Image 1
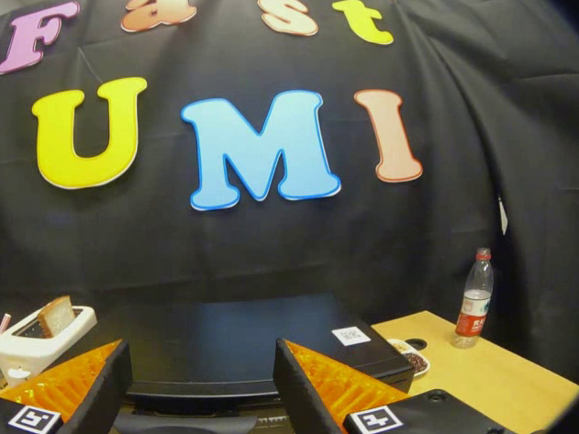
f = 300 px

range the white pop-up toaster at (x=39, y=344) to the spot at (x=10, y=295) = 438 mm
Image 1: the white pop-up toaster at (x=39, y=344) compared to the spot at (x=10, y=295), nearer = The white pop-up toaster at (x=39, y=344)
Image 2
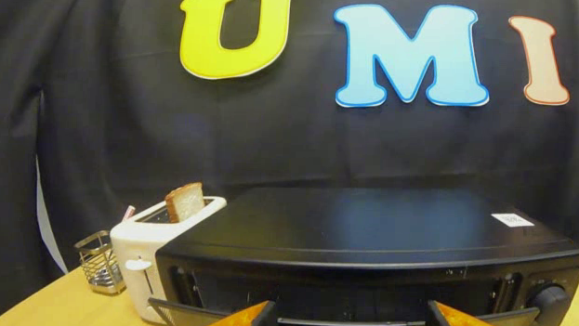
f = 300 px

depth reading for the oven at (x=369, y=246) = 198 mm
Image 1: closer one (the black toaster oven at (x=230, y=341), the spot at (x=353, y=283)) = The black toaster oven at (x=230, y=341)
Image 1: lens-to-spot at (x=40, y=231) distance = 529 mm
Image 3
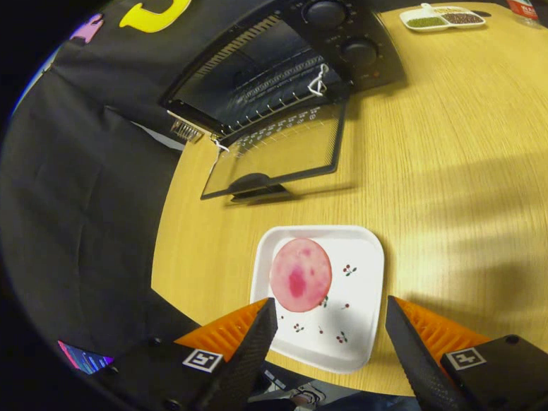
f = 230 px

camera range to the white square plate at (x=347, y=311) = 176 mm
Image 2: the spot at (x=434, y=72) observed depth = 615 mm
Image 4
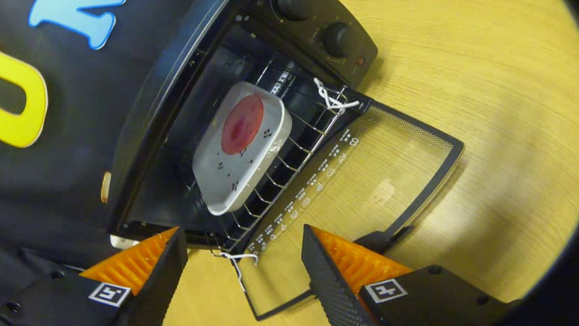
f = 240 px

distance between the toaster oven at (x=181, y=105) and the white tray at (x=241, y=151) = 95 mm
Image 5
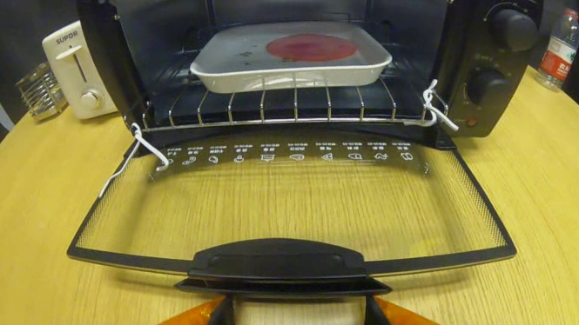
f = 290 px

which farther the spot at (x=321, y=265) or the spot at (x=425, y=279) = The spot at (x=425, y=279)
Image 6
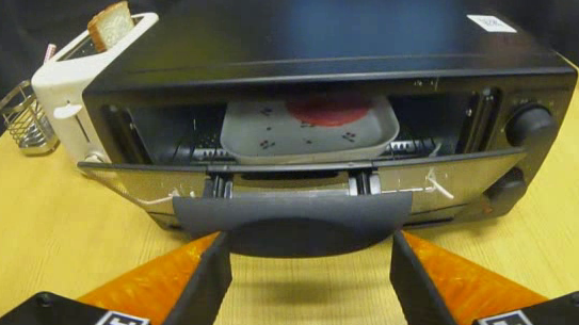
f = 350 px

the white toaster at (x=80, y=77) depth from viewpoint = 278 mm
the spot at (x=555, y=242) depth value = 250 mm
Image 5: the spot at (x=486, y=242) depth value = 117 mm
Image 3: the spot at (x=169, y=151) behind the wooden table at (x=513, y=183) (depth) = 906 mm
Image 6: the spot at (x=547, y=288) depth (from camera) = 219 mm
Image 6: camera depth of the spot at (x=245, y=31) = 225 mm
